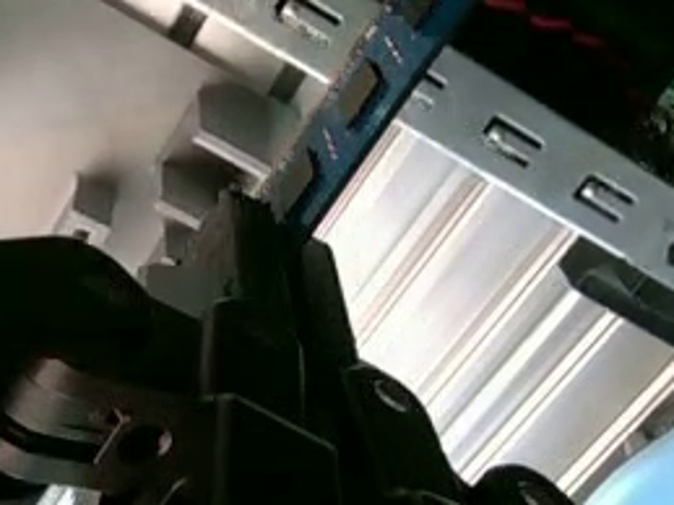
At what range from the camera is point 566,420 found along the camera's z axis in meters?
0.436

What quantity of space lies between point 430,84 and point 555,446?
28.6 cm

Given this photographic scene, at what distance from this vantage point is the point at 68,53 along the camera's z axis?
1.119 feet

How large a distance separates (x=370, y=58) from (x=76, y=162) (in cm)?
21.7

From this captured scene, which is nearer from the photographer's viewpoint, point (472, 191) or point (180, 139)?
point (180, 139)

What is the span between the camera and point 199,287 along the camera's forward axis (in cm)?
14.1

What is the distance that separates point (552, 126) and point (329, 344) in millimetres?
76

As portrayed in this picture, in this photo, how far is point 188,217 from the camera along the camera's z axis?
13.06 inches

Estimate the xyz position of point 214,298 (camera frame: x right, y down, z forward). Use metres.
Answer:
(-0.017, 0.006, 0.139)

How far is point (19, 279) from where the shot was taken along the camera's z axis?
0.351ft

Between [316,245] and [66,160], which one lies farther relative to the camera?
[66,160]

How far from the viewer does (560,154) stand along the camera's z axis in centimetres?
19.7

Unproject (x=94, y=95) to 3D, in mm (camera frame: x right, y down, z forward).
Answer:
(-82, -53, 348)

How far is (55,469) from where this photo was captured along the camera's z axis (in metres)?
0.107

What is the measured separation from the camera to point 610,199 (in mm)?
203

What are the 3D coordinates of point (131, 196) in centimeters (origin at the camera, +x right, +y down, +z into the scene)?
(-7.4, -2.0, 36.5)

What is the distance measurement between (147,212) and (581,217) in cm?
20.0

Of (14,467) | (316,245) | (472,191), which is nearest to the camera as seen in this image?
(14,467)

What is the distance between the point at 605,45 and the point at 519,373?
237 millimetres

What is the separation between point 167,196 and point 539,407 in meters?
0.188

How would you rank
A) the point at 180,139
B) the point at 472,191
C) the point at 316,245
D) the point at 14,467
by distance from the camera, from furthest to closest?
the point at 472,191 → the point at 180,139 → the point at 316,245 → the point at 14,467

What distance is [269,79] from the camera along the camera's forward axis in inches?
14.11

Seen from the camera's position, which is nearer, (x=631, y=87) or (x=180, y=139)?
(x=631, y=87)
